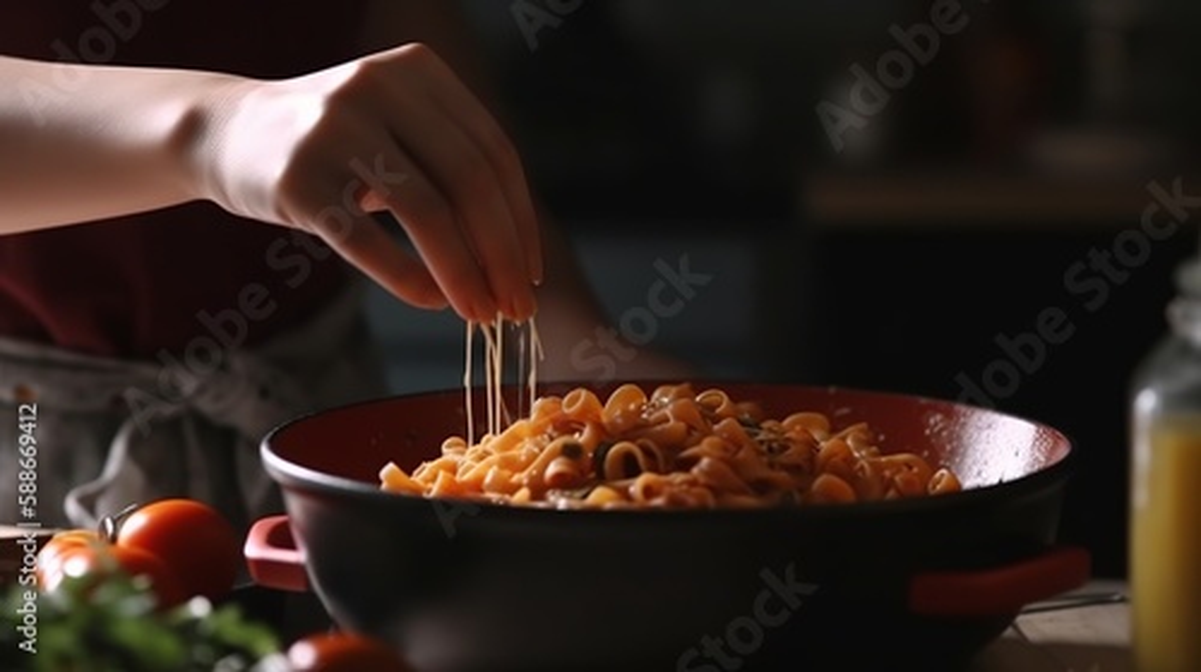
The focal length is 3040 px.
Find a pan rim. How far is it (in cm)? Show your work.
Pixel: (678, 514)
Edge pixels: (267, 464), (1074, 464)
Size in pixels = 1074 - 267 = 807 px
Physical size: about 29.0 cm
Distance = focal length * physical size / size in pixels = 3040 * 29.0 / 807 = 109.2 cm
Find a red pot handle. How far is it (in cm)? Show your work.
Pixel: (1000, 584)
Edge pixels: (909, 603), (1091, 567)
Size in pixels = sqrt((1091 - 909)^2 + (603 - 567)^2) = 186 px
Physical size: about 6.5 cm
Distance = focal length * physical size / size in pixels = 3040 * 6.5 / 186 = 106.2 cm
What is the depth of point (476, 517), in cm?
103.3
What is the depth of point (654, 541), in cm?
102.5
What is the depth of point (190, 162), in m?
1.165
